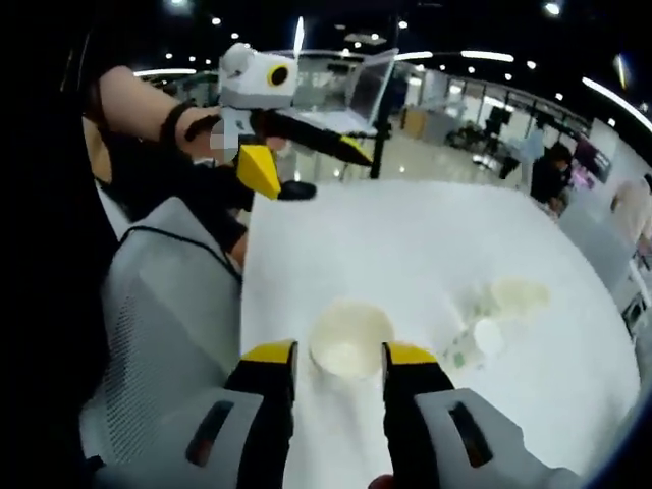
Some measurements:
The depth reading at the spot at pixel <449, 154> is 3977 millimetres.
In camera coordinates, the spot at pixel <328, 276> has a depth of 338 millimetres.
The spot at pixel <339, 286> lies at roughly 324 millimetres from the camera.
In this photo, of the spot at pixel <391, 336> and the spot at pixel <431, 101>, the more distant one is the spot at pixel <431, 101>.
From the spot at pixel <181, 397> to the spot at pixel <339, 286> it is 267 millimetres.
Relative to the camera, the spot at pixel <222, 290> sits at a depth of 278 millimetres.
